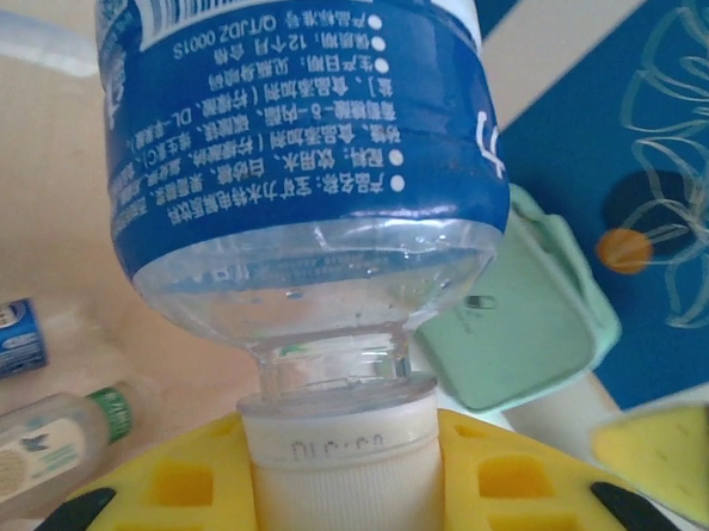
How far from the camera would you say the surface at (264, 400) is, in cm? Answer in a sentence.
The surface at (264, 400) lies at roughly 7.1 cm from the camera.

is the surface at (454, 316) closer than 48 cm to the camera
No.

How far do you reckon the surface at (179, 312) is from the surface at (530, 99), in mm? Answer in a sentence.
The vector from the surface at (179, 312) to the surface at (530, 99) has a length of 657 mm.

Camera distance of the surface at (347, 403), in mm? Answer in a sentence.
From where the picture was taken, the surface at (347, 403) is about 64 mm away.

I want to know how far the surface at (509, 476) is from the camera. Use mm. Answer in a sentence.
The distance from the camera to the surface at (509, 476) is 68 mm.

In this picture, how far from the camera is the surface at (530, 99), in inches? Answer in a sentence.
From the lens, the surface at (530, 99) is about 24.9 in away.

